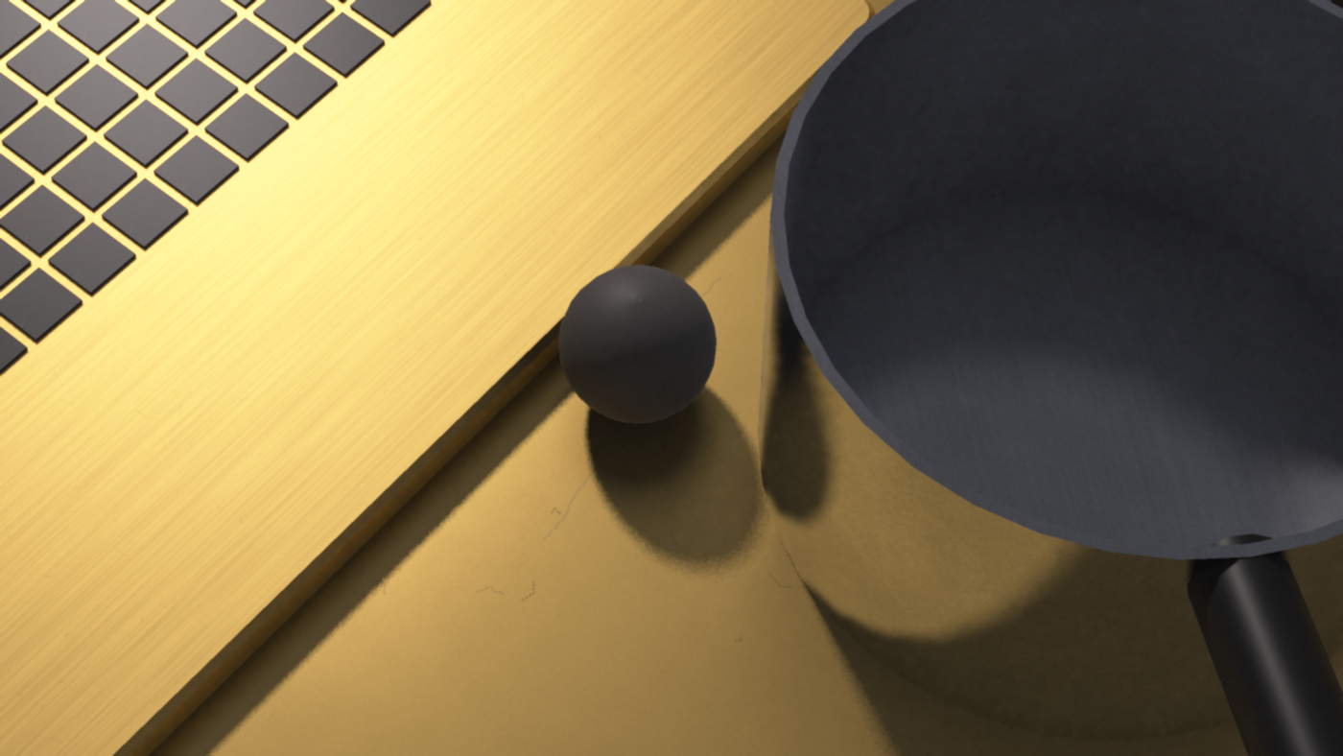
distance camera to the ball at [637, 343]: 0.61 m
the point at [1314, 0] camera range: 0.60 m
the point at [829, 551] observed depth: 0.59 m
